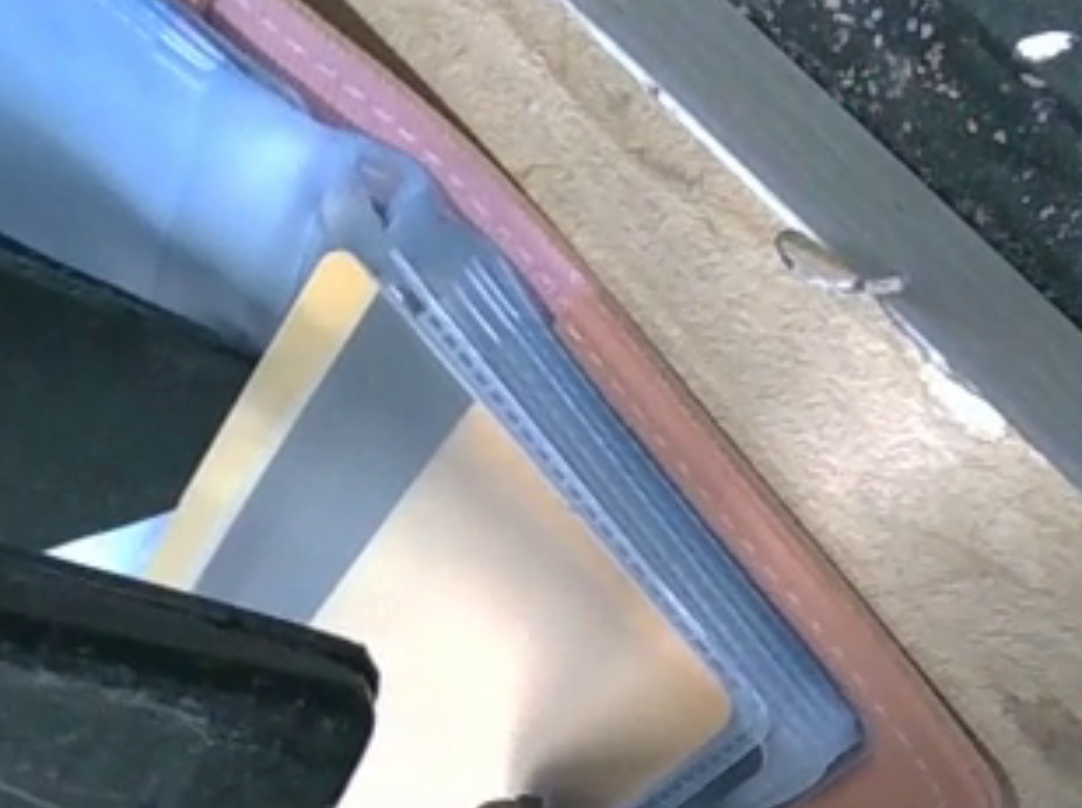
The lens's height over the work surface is 9.1 cm.
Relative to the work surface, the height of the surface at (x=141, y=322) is 2.0 cm.
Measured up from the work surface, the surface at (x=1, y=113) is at 2.1 cm.
